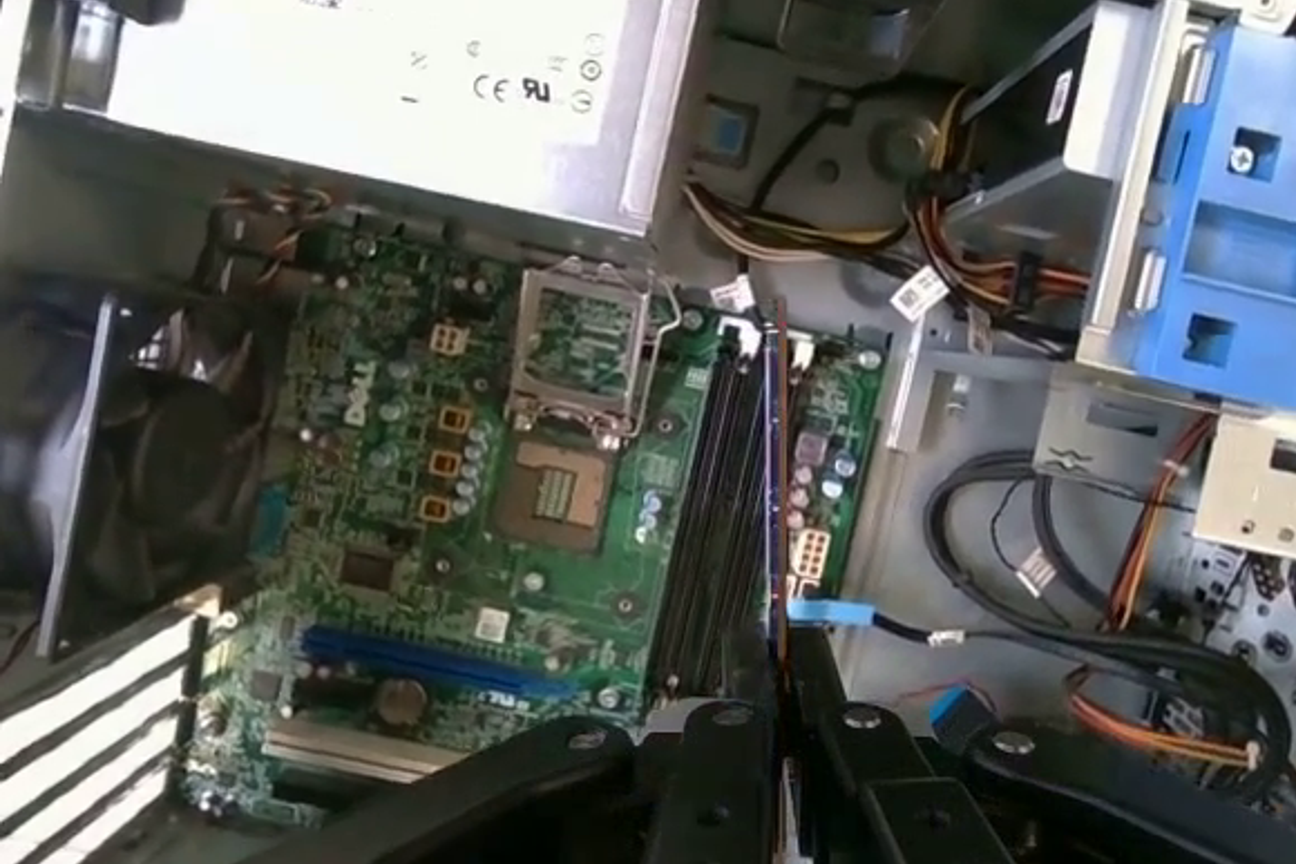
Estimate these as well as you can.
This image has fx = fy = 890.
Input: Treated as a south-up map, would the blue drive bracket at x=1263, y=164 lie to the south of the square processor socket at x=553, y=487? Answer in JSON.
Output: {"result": "yes"}
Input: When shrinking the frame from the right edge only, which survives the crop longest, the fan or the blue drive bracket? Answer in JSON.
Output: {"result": "the fan"}
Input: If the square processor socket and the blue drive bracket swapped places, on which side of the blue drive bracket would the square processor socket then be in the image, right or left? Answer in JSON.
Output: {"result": "right"}
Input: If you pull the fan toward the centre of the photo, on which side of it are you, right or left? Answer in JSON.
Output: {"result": "right"}
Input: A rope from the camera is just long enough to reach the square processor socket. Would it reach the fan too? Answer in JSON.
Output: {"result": "yes"}
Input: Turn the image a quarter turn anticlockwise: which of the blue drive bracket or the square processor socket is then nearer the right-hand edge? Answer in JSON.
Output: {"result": "the square processor socket"}
